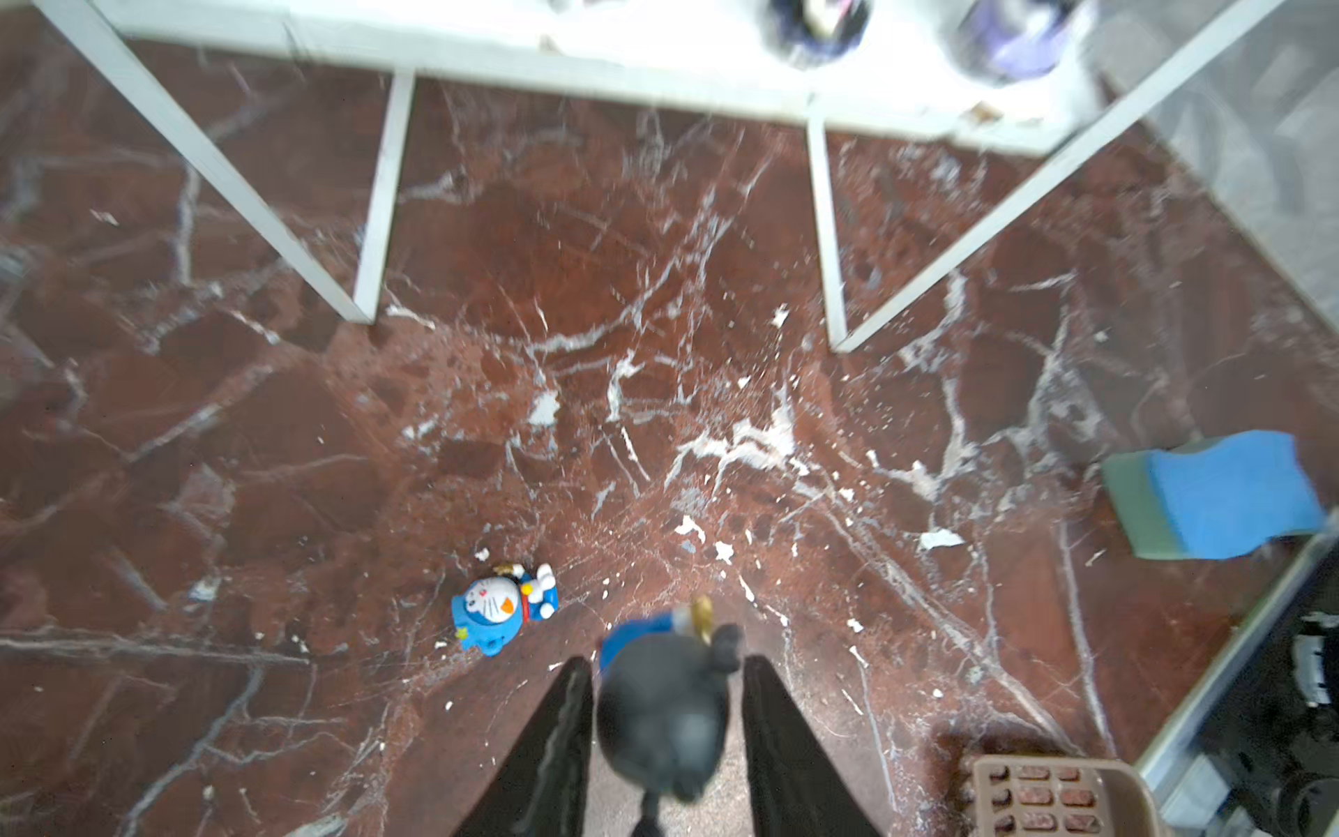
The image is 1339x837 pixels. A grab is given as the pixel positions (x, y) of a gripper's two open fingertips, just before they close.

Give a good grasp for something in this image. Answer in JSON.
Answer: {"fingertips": [[501, 549], [524, 664]]}

